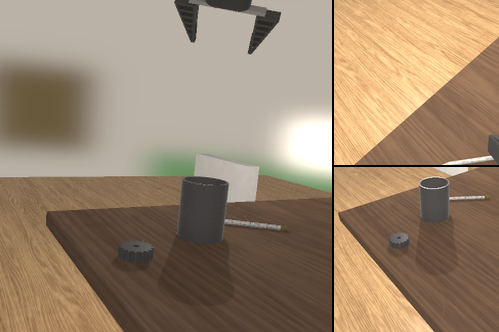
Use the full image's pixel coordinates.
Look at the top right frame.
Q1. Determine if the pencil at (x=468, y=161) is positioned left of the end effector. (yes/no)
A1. No.

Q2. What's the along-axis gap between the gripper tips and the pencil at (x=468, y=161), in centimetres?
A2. 25.7

